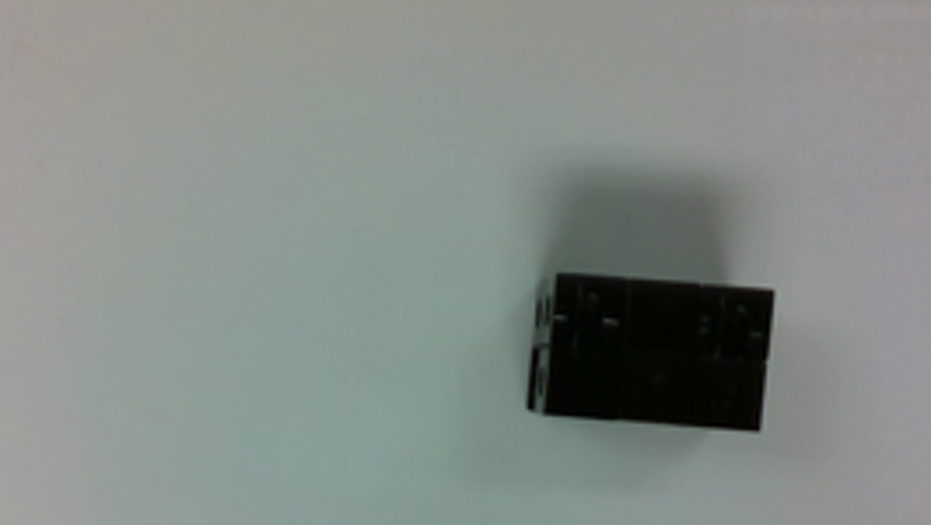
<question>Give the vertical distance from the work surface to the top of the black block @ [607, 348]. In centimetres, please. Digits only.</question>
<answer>3.6</answer>
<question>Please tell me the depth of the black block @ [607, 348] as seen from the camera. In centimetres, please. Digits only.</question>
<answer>28.8</answer>
